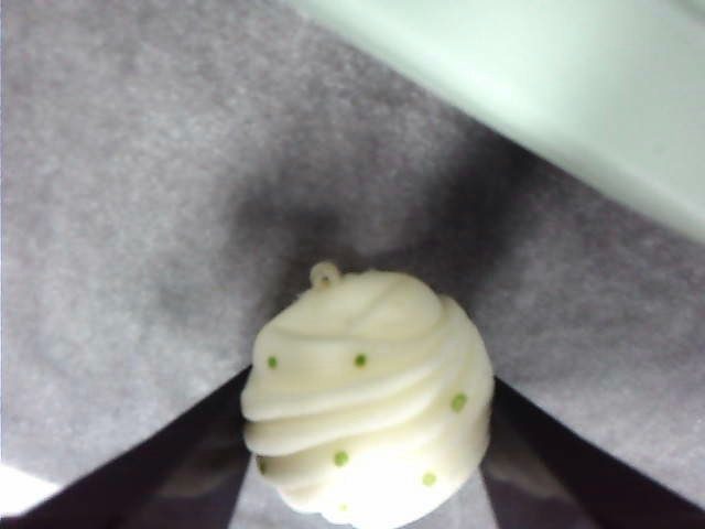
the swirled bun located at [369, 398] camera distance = 9 centimetres
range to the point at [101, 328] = 12 centimetres
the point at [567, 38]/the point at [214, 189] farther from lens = the point at [214, 189]
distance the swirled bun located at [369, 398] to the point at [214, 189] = 6 centimetres
